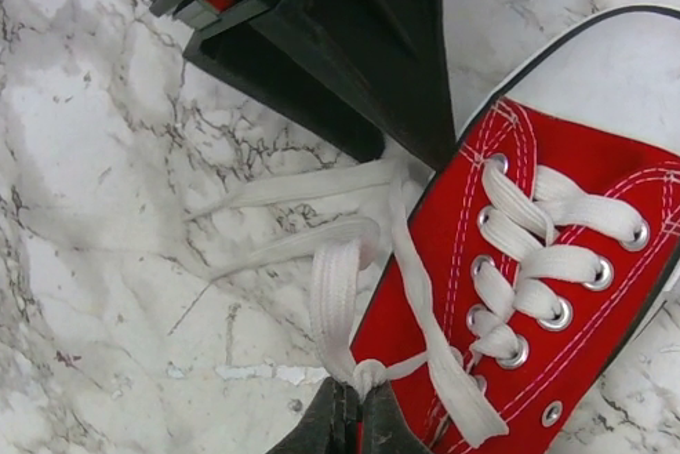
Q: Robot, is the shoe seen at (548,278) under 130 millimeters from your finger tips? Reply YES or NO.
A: YES
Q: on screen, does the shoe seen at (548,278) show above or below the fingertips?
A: above
